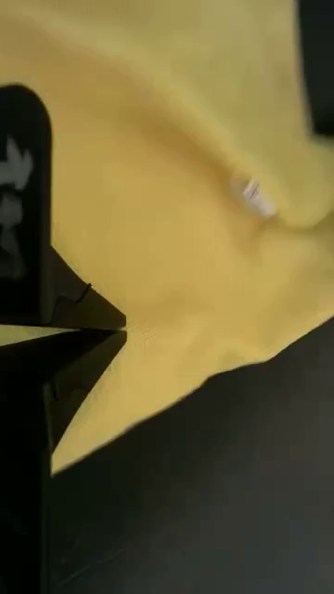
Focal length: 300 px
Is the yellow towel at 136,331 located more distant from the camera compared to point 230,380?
Nope.
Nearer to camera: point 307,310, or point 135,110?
point 135,110
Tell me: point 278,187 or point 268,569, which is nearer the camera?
Point 278,187 sits closer.
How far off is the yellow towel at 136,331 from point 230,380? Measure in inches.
Approximately 2.8 inches.
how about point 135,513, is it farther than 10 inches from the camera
Nope.
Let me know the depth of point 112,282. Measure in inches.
Roughly 5.1 inches from the viewpoint.
